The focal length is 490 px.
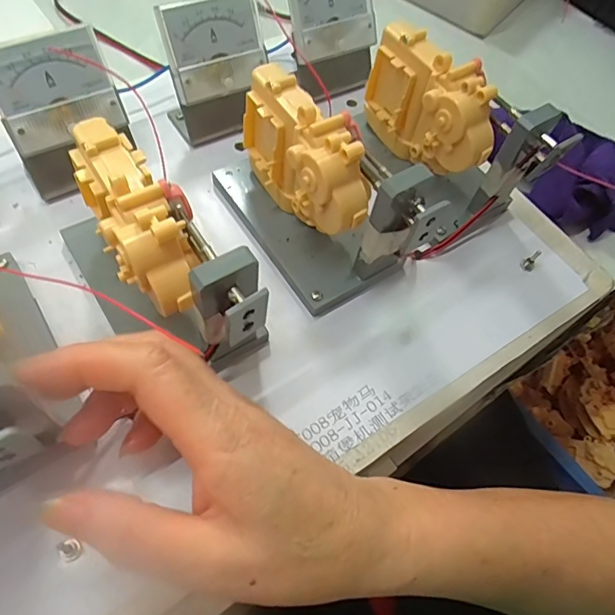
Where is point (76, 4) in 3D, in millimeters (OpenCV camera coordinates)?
(-240, -315, 508)

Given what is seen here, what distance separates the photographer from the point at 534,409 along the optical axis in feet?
2.58

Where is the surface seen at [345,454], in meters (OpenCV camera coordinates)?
(0.019, 0.075, 0.249)

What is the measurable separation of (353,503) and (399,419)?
3.09 inches

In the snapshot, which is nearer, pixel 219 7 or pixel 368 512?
pixel 368 512

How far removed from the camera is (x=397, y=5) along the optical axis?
57.5 centimetres

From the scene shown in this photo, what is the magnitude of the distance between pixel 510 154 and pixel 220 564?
254 millimetres

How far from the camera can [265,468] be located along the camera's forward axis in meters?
0.17

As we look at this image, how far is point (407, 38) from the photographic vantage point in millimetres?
290

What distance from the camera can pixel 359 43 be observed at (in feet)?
1.17

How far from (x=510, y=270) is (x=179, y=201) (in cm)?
21.4

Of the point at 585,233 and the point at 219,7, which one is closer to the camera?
the point at 219,7

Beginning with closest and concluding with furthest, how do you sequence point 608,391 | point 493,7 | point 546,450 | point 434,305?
1. point 434,305
2. point 493,7
3. point 546,450
4. point 608,391

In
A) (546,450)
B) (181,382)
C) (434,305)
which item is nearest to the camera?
(181,382)

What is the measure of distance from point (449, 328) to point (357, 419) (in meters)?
0.08

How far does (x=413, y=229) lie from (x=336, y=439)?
0.11m

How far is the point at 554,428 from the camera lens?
0.76 m

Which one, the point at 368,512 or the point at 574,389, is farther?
the point at 574,389

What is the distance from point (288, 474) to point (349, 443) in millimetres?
78

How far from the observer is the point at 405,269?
0.31 meters

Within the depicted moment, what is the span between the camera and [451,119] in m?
0.28

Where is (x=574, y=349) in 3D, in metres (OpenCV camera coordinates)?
(0.448, 0.071, 0.821)

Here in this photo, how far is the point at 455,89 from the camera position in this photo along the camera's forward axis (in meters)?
0.28
